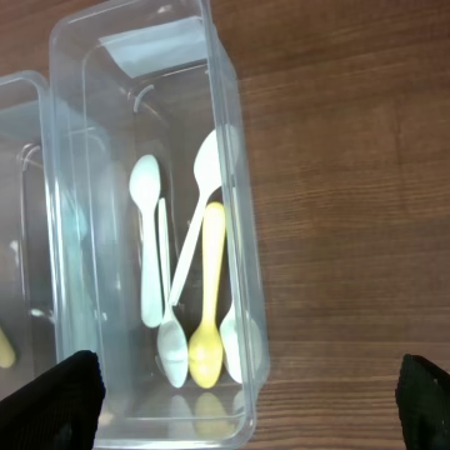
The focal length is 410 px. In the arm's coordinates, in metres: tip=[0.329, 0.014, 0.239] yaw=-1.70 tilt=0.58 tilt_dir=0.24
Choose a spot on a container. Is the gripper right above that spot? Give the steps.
Container: pixel (140, 95)
Spot straight below the gripper: (319, 296)
Offset right in the image ~ -0.171 m
Offset up in the image ~ 0.191 m
Image right, in the arm's axes = (cos(yaw), sin(yaw)) = (cos(-1.70), sin(-1.70)) = (-0.129, -0.992)
Image up, in the arm's axes = (-sin(yaw), cos(yaw)) = (0.992, -0.129)
Move = offset right * image right + offset up * image up = -0.171 * (-0.129, -0.992) + 0.191 * (0.992, -0.129) = (0.212, 0.145) m
Goal = tip + move = (0.329, 0.014) + (0.212, 0.145) = (0.541, 0.159) m
Distance to move = sqrt(0.212**2 + 0.145**2) = 0.257 m
Lined up (within 0.02 m)? 0.257 >= 0.02, so no
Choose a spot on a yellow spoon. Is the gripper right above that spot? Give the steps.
Yellow spoon: pixel (206, 341)
Spot straight below the gripper: (319, 296)
Offset right in the image ~ -0.095 m
Offset up in the image ~ -0.040 m
Image right, in the arm's axes = (cos(yaw), sin(yaw)) = (cos(-1.70), sin(-1.70)) = (-0.129, -0.992)
Image up, in the arm's axes = (-sin(yaw), cos(yaw)) = (0.992, -0.129)
Move = offset right * image right + offset up * image up = -0.095 * (-0.129, -0.992) + (-0.040) * (0.992, -0.129) = (-0.027, 0.099) m
Goal = tip + move = (0.329, 0.014) + (-0.027, 0.099) = (0.302, 0.113) m
Distance to move = sqrt((-0.027)**2 + 0.099**2) = 0.103 m
Lined up (within 0.02 m)? 0.103 >= 0.02, so no
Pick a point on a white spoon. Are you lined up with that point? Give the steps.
White spoon: pixel (145, 176)
Spot straight below the gripper: (319, 296)
Offset right in the image ~ -0.158 m
Offset up in the image ~ 0.108 m
Image right, in the arm's axes = (cos(yaw), sin(yaw)) = (cos(-1.70), sin(-1.70)) = (-0.129, -0.992)
Image up, in the arm's axes = (-sin(yaw), cos(yaw)) = (0.992, -0.129)
Move = offset right * image right + offset up * image up = -0.158 * (-0.129, -0.992) + 0.108 * (0.992, -0.129) = (0.128, 0.143) m
Goal = tip + move = (0.329, 0.014) + (0.128, 0.143) = (0.457, 0.157) m
Distance to move = sqrt(0.128**2 + 0.143**2) = 0.192 m
Lined up (within 0.02 m)? 0.192 >= 0.02, so no
